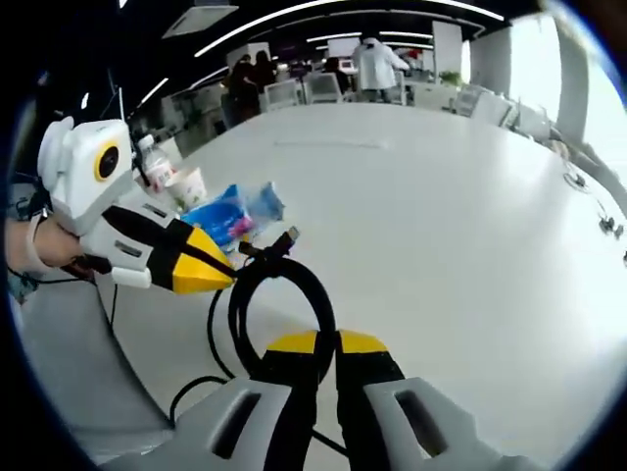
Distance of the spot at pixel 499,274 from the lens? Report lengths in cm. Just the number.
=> 17.3
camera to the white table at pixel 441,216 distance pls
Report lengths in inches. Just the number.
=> 9.8
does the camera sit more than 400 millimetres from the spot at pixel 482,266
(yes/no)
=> No
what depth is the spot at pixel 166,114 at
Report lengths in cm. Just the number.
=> 294.7
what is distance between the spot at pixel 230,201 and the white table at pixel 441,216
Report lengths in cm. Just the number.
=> 29.4
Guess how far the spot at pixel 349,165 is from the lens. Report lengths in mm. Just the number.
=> 370
